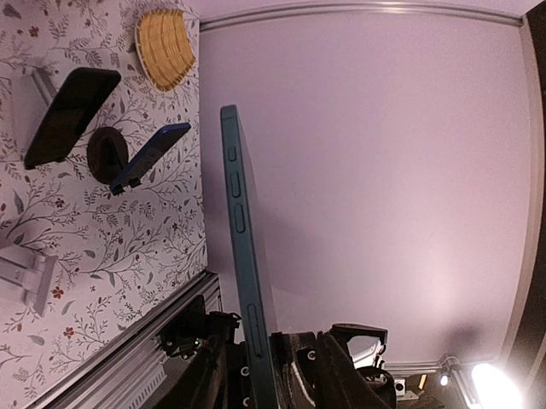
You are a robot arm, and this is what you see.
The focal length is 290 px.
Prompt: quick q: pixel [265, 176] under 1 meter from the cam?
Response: Yes

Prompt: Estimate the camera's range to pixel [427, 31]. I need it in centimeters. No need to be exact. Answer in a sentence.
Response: The z-distance from the camera to pixel [427, 31] is 61 centimeters.

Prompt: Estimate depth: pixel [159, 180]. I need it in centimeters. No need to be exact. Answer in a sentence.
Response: From the lens, pixel [159, 180] is about 56 centimeters away.

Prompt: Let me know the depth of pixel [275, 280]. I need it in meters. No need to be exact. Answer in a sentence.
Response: The estimated depth of pixel [275, 280] from the camera is 0.80 meters.

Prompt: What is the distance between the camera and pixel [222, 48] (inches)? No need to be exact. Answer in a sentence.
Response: The range from the camera to pixel [222, 48] is 29 inches.

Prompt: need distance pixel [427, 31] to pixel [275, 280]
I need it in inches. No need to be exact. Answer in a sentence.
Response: Measured in 3D, the distance from pixel [427, 31] to pixel [275, 280] is 32 inches.

